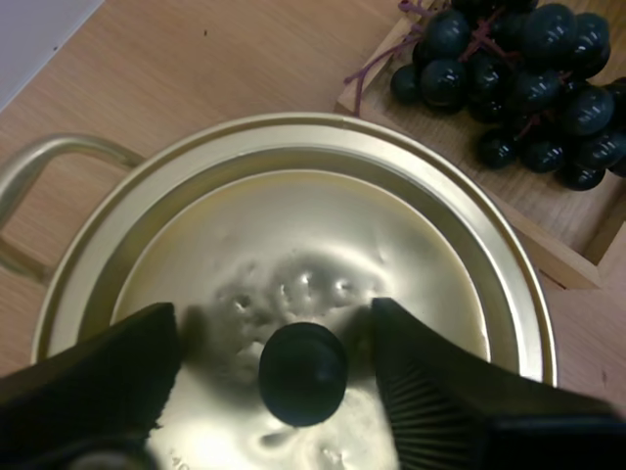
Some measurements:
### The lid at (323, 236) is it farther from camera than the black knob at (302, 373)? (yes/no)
yes

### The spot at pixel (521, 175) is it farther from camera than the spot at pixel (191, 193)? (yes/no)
yes

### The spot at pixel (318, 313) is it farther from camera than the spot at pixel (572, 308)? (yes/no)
no

